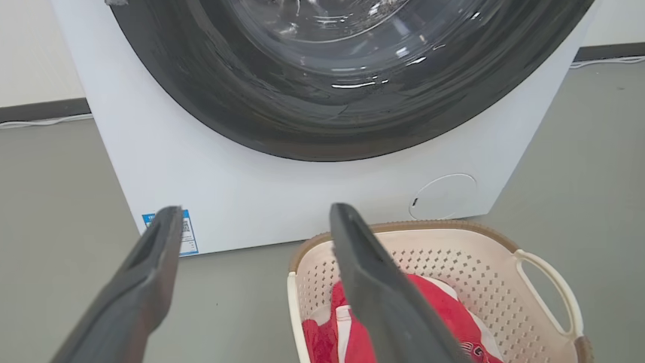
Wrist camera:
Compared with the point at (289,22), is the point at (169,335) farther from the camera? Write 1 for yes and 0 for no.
1
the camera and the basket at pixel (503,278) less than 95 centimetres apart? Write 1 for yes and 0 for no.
1
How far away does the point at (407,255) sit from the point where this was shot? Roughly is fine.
58 centimetres
